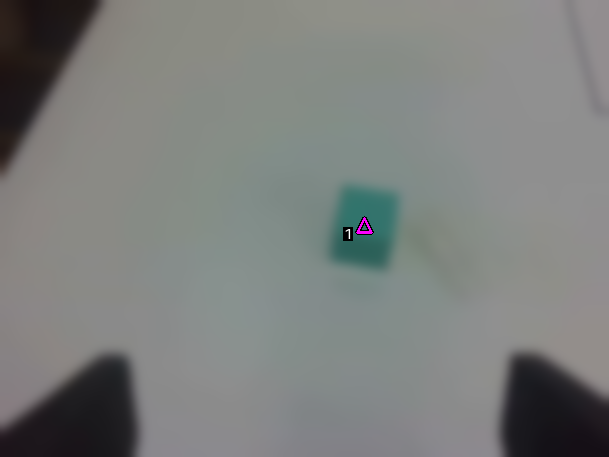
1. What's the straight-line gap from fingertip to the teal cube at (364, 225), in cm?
24.8
